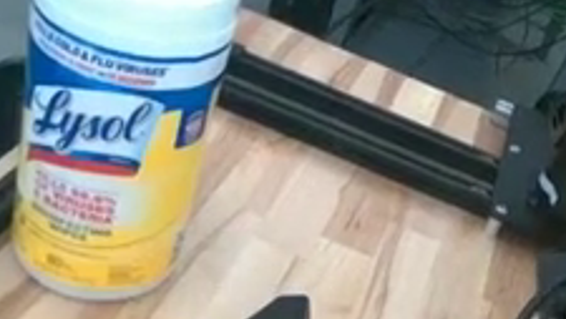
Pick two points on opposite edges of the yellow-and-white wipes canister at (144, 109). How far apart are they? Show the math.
Real size ≈ 9.5 cm
Endpoints: (27, 90), (208, 120)
Apparent size = √((208 - 27)² + (120 - 90)²) = 183 px
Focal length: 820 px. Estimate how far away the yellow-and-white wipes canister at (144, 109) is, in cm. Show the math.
Distance from the camera = focal length · real size / apparent size = 820 · 9.5 / 183 = 42.6 cm
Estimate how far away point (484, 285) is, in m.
0.637
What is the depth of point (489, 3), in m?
2.996
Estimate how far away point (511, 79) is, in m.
2.591
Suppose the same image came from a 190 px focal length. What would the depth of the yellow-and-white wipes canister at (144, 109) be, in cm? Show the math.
Distance from the camera = focal length · real size / apparent size = 190 · 9.5 / 183 = 9.9 cm
